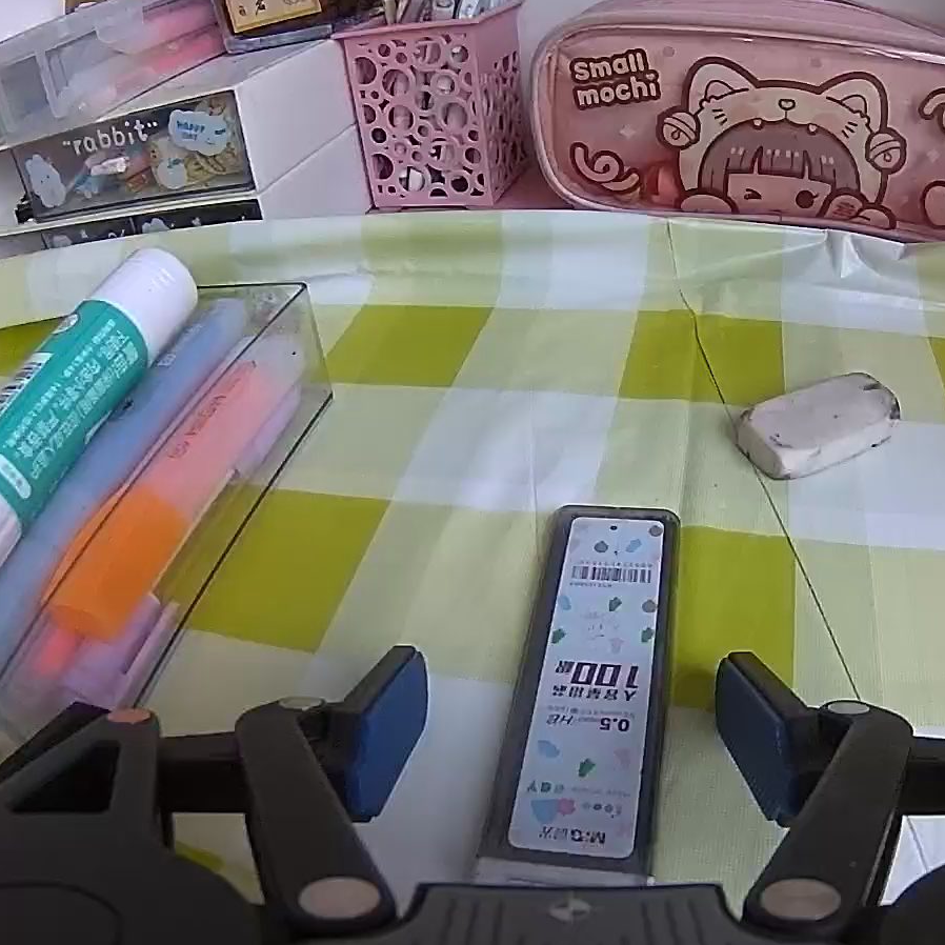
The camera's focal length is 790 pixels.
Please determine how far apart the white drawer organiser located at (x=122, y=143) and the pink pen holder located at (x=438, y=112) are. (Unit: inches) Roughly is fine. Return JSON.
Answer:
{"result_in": 6}
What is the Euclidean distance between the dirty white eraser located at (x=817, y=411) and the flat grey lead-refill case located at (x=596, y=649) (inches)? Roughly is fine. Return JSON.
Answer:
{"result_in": 4}
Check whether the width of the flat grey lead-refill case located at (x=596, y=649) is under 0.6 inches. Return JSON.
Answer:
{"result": false}
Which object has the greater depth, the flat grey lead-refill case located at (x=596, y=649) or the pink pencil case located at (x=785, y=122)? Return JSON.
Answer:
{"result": "pink pencil case"}
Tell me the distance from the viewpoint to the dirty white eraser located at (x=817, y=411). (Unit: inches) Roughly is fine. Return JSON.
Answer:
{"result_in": 9}
